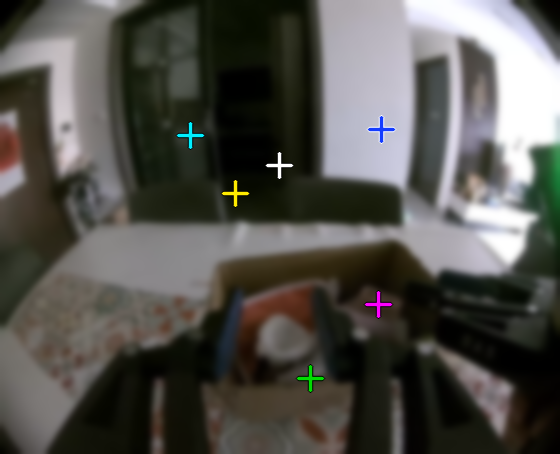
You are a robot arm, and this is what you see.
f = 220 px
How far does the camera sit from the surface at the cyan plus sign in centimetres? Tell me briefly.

Roughly 142.3 cm.

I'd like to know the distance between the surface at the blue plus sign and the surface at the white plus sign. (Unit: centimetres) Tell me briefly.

76.5 cm or so.

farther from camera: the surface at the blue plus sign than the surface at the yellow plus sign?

No.

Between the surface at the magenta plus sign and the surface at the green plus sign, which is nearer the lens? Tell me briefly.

Should be the surface at the green plus sign.

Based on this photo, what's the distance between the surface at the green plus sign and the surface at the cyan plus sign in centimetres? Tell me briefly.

roughly 164.1 cm

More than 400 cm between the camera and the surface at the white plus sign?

No.

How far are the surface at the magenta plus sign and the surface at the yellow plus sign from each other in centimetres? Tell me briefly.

About 156.7 cm, straight-line.

